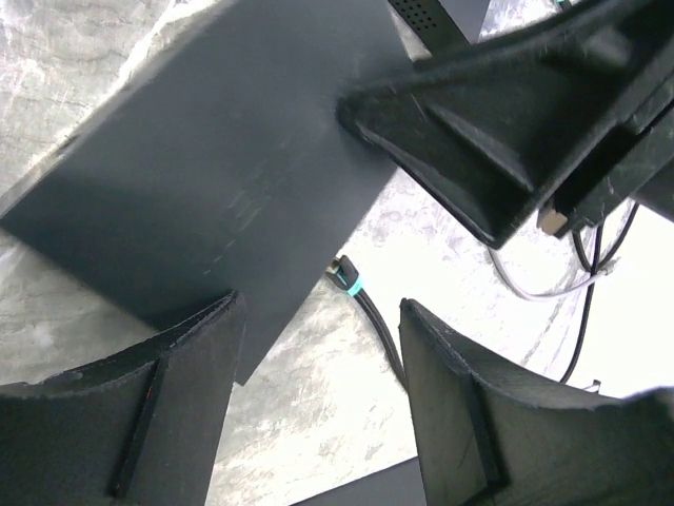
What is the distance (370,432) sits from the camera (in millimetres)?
272

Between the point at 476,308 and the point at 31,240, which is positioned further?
the point at 476,308

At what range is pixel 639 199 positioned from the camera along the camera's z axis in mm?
147

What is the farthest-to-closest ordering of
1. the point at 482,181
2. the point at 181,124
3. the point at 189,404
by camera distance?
the point at 482,181 > the point at 181,124 > the point at 189,404

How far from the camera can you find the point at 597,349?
64.8 cm

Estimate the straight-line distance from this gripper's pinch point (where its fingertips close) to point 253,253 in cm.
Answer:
3.1

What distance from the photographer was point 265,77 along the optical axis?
141 millimetres

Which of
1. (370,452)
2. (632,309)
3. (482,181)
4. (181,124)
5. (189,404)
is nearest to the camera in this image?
(189,404)

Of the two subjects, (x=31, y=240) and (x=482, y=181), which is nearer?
(x=31, y=240)

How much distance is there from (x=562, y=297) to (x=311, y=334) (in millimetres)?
385

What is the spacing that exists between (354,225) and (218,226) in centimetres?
6.9

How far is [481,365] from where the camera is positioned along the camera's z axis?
0.281 feet

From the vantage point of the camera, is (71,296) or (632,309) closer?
(71,296)

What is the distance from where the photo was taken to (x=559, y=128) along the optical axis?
0.128m

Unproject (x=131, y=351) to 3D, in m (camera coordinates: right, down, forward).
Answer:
(-0.046, 0.022, 0.092)

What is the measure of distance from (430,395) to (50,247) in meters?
0.107

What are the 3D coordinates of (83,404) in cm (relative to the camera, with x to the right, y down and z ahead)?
(-3.6, 2.1, 5.8)

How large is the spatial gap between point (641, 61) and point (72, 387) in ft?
0.488

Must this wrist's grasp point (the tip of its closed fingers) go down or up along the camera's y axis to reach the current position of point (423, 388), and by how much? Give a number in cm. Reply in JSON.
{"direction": "down", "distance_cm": 1.7}

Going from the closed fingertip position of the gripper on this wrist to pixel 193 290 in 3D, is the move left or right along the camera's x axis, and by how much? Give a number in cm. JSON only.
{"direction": "left", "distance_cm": 4.2}

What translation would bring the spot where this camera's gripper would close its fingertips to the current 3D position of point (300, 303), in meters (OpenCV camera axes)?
(-0.009, 0.003, 0.031)

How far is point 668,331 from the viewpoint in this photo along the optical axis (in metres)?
0.636

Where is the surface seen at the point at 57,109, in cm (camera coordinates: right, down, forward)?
(-8.5, -4.5, 12.5)

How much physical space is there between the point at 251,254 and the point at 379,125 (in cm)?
6.9

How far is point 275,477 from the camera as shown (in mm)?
221

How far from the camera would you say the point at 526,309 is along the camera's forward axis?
411 mm
